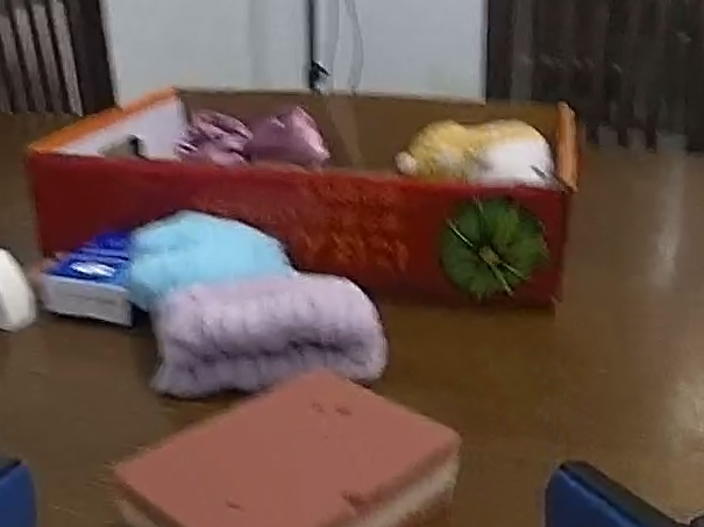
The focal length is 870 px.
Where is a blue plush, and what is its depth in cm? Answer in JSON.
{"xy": [184, 249], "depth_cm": 44.5}
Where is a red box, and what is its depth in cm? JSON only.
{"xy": [442, 239], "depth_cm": 45.3}
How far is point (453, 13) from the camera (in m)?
2.043
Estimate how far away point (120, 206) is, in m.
0.508
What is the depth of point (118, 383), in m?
0.395
